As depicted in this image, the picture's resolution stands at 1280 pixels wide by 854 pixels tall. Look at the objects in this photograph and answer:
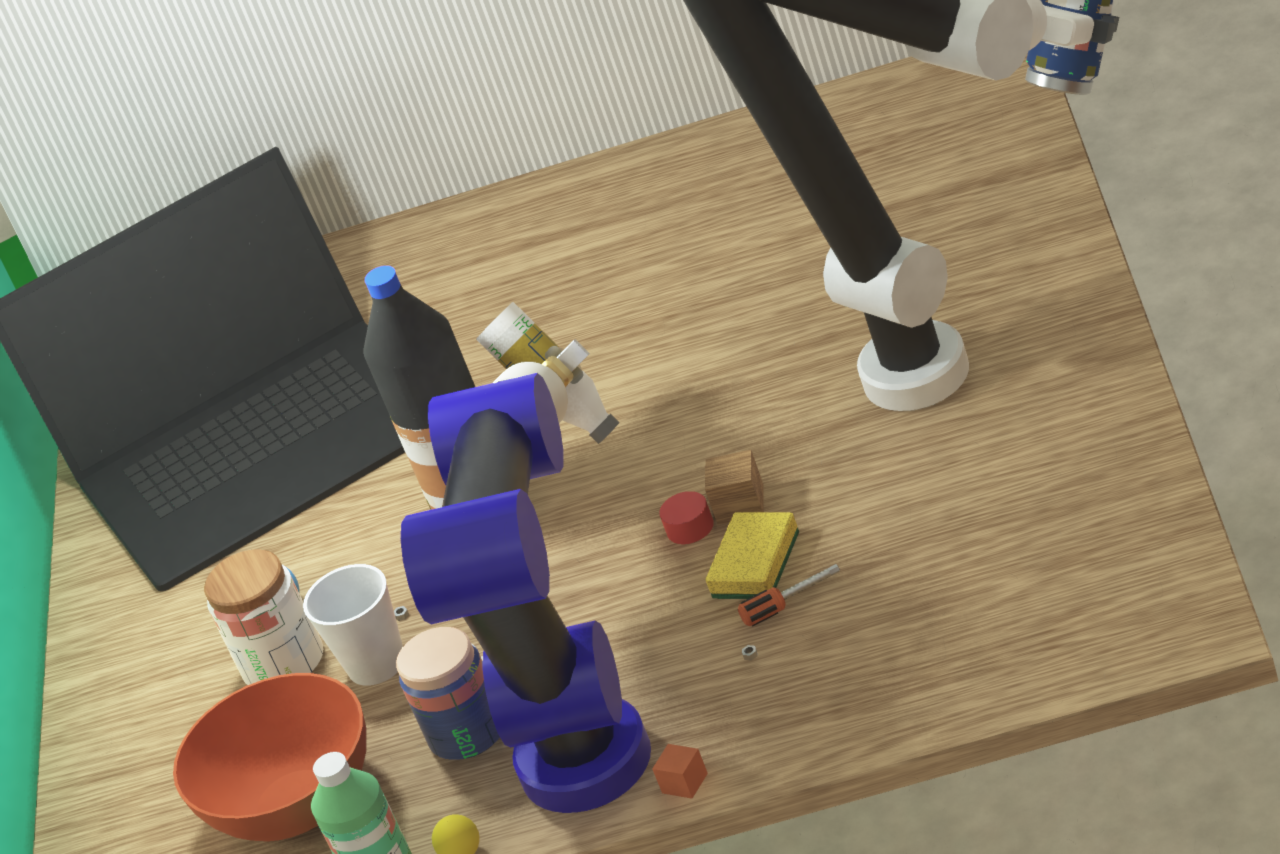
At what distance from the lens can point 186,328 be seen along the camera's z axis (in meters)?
3.744

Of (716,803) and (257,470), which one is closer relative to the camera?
(716,803)

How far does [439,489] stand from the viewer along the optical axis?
3.438 meters

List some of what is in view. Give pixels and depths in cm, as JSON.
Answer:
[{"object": "cube", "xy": [680, 771], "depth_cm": 309.8}, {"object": "screwdriver", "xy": [776, 599], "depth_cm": 325.7}]

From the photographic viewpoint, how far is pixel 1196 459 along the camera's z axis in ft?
10.720

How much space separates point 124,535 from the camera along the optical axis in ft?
11.950

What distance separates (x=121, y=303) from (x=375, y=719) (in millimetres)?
638

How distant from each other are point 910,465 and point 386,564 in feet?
1.759

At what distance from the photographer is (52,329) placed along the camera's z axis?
3.689 metres

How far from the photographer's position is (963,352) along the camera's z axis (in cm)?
344.7

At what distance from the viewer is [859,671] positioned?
317.8 centimetres

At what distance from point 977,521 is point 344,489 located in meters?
0.701

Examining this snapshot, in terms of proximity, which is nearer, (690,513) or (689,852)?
(690,513)

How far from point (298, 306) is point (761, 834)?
887mm

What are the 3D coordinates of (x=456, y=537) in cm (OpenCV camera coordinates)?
(-15.2, 9.1, 290.3)

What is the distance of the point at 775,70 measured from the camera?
10.386 ft

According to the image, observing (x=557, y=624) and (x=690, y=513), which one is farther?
(x=690, y=513)

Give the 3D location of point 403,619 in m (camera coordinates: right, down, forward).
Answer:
(-0.231, 0.188, 3.423)
